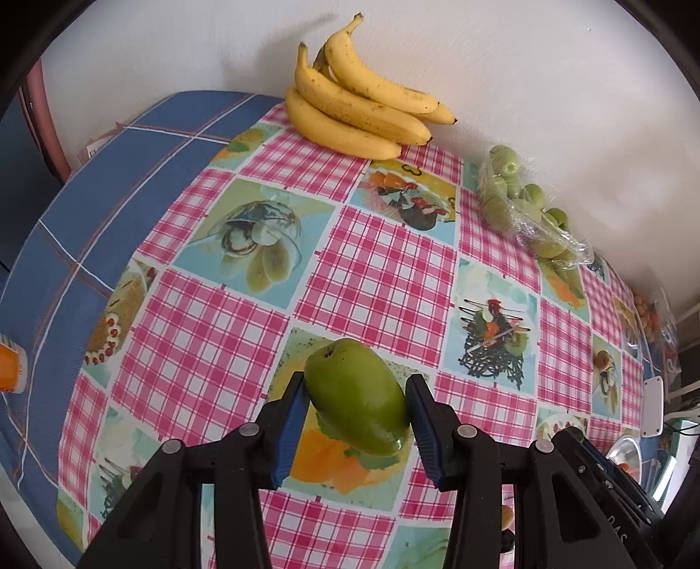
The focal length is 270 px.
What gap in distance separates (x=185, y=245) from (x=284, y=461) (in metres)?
0.213

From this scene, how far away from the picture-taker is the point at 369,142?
0.268 meters

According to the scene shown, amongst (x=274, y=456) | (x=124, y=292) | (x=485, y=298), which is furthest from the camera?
(x=485, y=298)

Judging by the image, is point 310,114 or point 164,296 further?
point 310,114

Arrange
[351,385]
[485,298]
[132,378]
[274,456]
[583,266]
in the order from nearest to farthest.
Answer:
[274,456] < [351,385] < [132,378] < [485,298] < [583,266]

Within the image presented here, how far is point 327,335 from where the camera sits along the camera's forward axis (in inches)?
7.83

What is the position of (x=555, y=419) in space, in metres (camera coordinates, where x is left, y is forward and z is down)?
(-0.216, 0.210, 0.119)

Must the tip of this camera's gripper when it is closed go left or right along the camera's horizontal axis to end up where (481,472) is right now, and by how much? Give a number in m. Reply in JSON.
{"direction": "right", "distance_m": 0.033}

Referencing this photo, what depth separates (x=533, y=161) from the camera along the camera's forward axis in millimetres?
297

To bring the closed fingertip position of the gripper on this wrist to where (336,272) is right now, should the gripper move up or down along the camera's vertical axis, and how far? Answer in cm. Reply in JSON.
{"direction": "up", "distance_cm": 6.4}

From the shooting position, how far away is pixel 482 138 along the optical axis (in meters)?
0.305

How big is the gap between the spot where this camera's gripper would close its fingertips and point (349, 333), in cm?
7.4

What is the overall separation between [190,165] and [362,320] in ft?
0.886

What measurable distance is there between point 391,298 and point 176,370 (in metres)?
0.182

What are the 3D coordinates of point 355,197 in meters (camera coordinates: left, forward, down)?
(-0.001, 0.258, -0.113)

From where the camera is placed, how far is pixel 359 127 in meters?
0.263

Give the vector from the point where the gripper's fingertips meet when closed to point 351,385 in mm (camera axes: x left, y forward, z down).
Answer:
(1, -37, -7)

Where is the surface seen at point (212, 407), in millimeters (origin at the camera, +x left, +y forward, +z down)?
(100, 162, 70)

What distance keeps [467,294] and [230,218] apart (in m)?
0.234

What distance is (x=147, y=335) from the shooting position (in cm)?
16.7

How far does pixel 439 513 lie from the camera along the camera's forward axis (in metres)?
0.160

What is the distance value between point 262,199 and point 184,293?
11.6 centimetres

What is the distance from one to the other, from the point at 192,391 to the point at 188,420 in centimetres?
2.2

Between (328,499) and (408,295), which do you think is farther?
(408,295)

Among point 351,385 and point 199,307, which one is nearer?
point 351,385

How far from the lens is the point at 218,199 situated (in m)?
0.226

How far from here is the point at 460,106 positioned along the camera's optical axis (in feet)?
0.901
